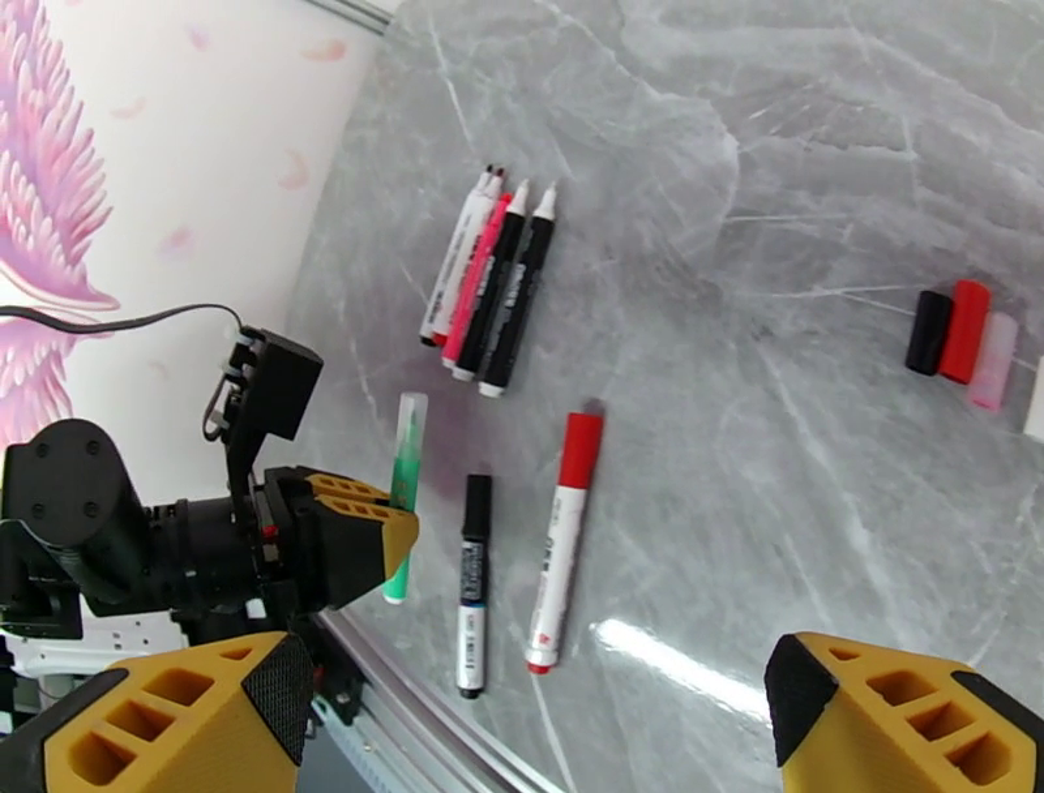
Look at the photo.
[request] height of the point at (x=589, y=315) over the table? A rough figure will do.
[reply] 0 cm.
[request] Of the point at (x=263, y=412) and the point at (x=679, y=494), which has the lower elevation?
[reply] The point at (x=679, y=494).
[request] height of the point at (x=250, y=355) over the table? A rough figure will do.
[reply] 16 cm.
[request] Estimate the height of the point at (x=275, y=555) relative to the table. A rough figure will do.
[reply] 14 cm.
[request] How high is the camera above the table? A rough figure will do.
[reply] 23 cm.
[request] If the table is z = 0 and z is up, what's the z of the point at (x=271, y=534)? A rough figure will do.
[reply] 14 cm.
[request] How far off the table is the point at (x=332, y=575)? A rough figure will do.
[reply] 11 cm.
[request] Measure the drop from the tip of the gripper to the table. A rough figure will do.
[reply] 16 cm.
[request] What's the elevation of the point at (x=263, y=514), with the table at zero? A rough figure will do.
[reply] 14 cm.
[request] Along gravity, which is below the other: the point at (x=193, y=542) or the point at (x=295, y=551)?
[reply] The point at (x=295, y=551).
